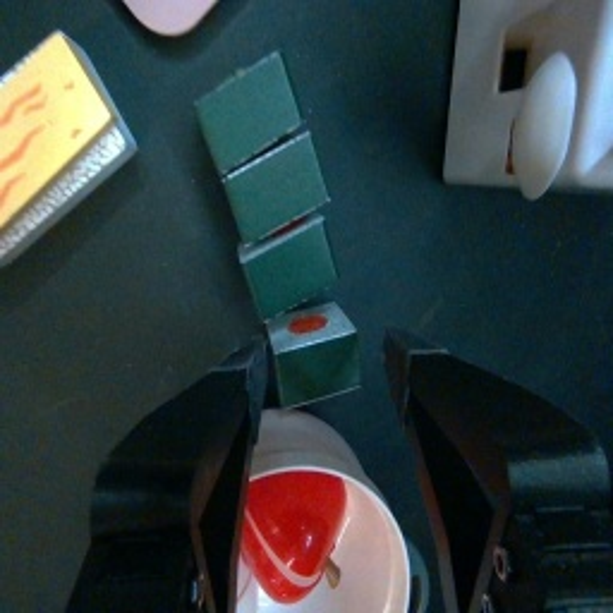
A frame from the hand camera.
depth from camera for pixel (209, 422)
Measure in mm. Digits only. 89
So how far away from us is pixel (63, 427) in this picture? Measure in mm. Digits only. 174
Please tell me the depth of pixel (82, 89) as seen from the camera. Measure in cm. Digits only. 12.7
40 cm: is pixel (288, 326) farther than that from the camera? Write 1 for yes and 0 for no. 0
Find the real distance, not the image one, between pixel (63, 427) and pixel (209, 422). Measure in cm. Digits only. 12.7
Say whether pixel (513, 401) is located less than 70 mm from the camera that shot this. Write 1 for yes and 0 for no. 0
